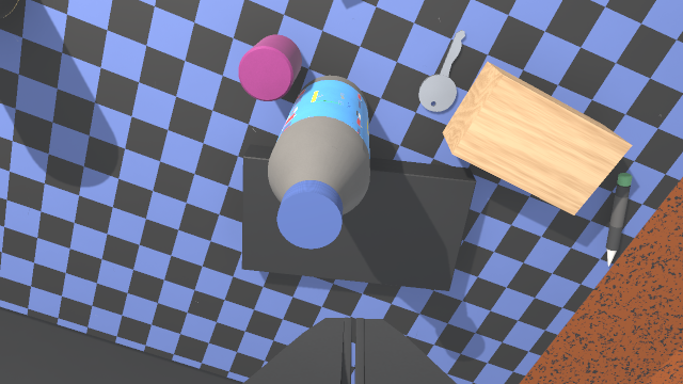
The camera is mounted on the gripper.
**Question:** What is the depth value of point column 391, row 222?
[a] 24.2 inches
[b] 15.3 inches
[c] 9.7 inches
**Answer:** b

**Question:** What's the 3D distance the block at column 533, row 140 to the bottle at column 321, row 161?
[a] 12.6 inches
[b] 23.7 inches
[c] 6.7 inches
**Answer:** c

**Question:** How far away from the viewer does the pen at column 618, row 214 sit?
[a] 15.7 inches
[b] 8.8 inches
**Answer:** a

